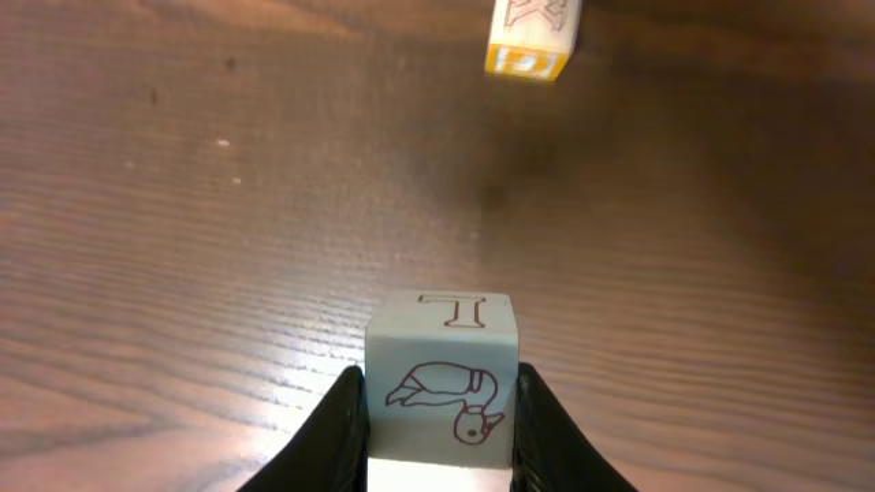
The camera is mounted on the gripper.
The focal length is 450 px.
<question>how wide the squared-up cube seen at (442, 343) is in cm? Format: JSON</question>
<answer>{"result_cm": 2.9}</answer>
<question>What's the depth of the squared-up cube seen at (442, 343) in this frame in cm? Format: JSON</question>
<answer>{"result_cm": 8.7}</answer>
